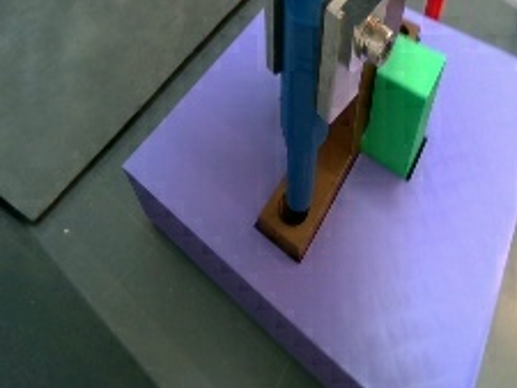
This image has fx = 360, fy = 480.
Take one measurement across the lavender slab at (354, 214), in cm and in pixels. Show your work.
Physical size ~ 24.4 cm
Edge pixels: (129, 158), (506, 253)
Apparent size = sqrt((506 - 129)**2 + (253 - 158)**2) = 389 px
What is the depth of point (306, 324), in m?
0.19
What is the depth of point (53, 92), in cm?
30.2
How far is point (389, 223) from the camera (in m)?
0.22
